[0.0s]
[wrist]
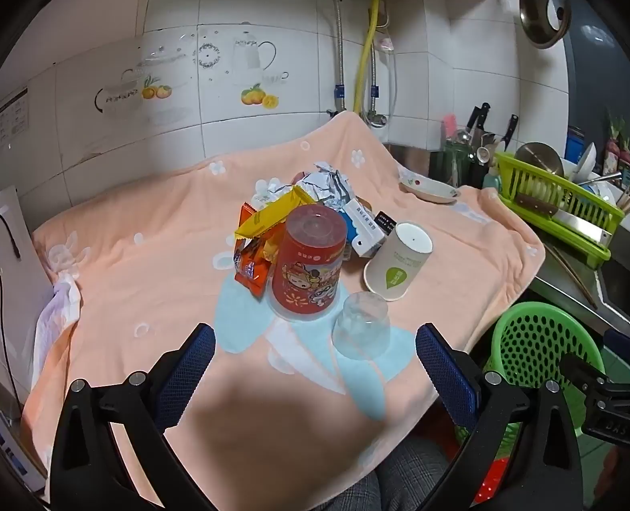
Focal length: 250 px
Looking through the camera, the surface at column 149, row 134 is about 14.7 inches away.
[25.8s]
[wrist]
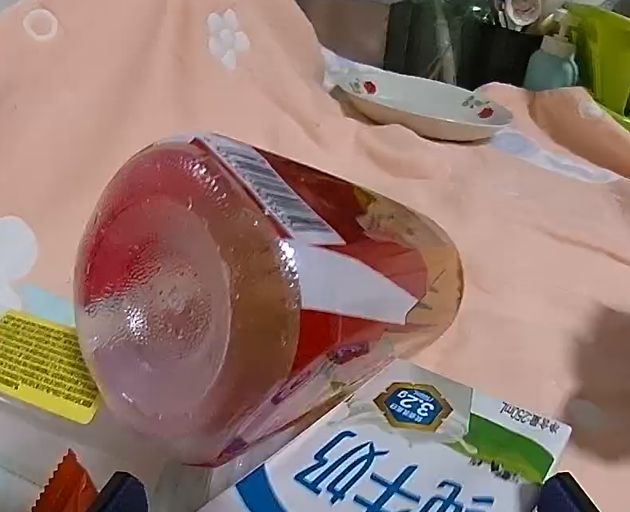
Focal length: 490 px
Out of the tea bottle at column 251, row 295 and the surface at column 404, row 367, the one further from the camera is the surface at column 404, row 367.
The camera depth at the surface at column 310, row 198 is 4.3 inches.
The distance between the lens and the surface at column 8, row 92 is 9.7 inches.
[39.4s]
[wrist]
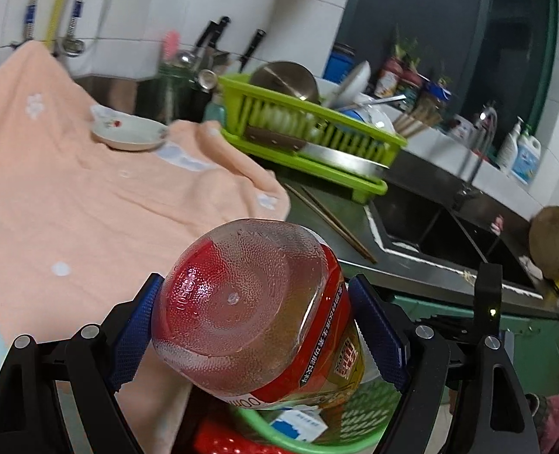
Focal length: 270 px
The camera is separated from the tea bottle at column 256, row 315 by 3.7 inches.
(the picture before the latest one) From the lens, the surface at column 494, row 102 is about 20.8 inches away.
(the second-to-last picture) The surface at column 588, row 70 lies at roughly 20.2 inches from the camera.
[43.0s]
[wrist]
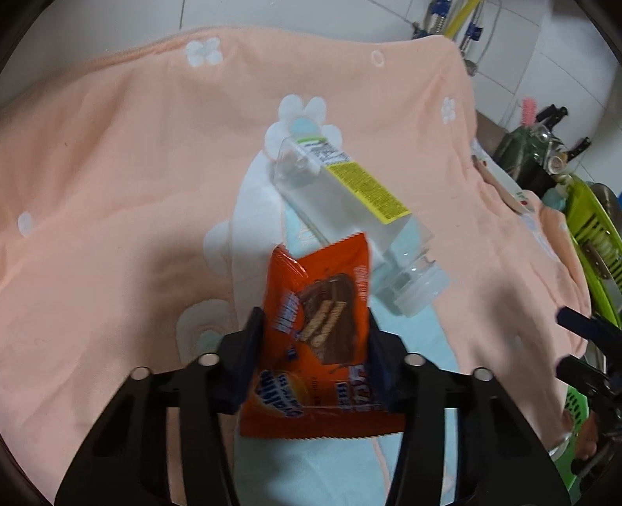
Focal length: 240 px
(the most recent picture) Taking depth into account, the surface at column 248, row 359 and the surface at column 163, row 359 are 2.7 inches apart.
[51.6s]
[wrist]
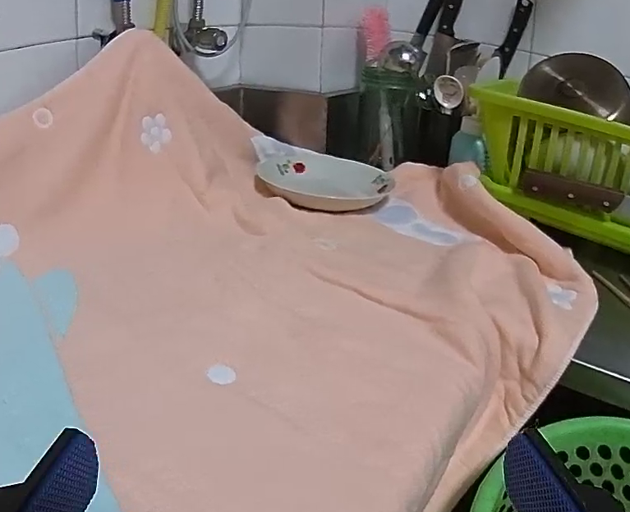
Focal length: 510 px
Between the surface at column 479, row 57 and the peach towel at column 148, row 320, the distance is 28.4 inches.
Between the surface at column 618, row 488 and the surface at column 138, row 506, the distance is 15.9 inches.
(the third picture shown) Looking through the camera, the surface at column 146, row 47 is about 20.1 inches away.
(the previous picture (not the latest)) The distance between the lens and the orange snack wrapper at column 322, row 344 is 3.9 inches.
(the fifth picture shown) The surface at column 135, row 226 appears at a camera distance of 21.2 inches.
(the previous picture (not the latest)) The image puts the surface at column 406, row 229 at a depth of 5.6 inches.
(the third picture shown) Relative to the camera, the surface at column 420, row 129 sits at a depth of 24.8 inches.
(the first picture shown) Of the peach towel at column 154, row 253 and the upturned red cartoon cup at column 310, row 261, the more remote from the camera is the peach towel.
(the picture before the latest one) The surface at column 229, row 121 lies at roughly 7.3 inches from the camera.
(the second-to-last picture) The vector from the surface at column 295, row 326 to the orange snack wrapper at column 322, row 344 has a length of 0.6 inches.
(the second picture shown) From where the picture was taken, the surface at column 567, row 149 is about 19.8 inches away.
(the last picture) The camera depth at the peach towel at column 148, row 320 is 15.7 inches.
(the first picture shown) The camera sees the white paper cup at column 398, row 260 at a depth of 10.4 inches.
